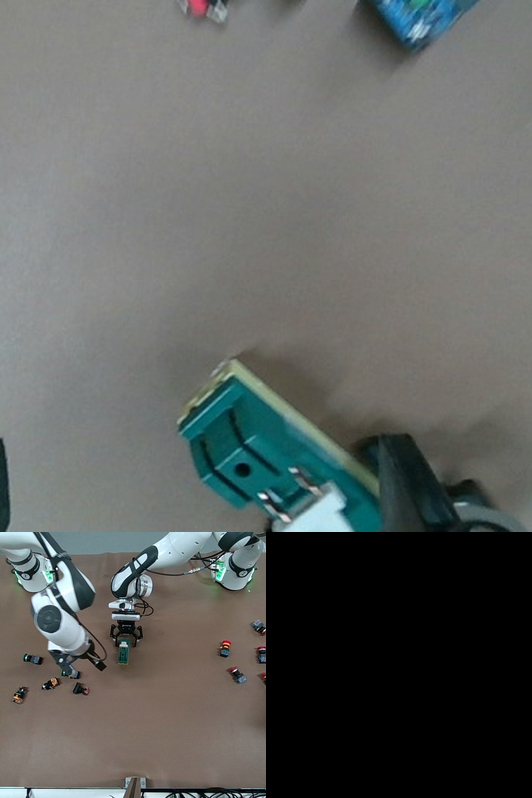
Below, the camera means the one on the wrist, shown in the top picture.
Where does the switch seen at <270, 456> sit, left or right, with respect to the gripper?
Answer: Right.
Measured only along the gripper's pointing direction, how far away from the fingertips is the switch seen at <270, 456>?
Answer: 13.7 cm more.
